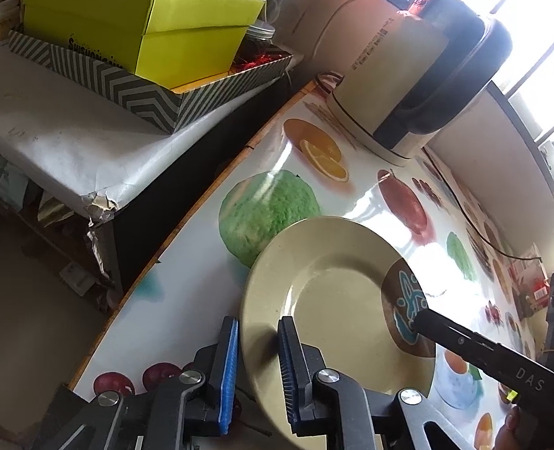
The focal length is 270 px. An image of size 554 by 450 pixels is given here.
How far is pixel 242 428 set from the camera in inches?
3.96

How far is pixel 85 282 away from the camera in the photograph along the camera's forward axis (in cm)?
57.1

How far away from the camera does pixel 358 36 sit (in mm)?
391

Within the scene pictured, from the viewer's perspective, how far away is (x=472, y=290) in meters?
0.278

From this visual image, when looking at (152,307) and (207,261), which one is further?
(207,261)

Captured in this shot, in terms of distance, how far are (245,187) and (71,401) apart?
16.1 centimetres

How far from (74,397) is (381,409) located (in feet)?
0.396

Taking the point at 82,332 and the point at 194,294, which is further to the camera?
the point at 82,332

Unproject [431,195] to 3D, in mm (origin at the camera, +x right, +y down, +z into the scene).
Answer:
(224, -48, 347)

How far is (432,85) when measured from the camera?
225 millimetres

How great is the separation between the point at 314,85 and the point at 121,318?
384 millimetres

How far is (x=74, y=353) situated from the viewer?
505 millimetres

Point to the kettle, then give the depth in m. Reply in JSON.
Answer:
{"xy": [411, 89], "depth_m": 0.244}

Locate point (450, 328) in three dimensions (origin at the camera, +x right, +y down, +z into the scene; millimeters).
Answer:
(115, 63, 140)

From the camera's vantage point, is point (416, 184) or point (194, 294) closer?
point (194, 294)

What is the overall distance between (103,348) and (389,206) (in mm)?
264

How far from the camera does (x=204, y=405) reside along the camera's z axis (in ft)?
0.208

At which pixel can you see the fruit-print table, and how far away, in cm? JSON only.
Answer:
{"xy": [187, 278], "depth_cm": 13.1}

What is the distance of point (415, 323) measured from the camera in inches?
6.37
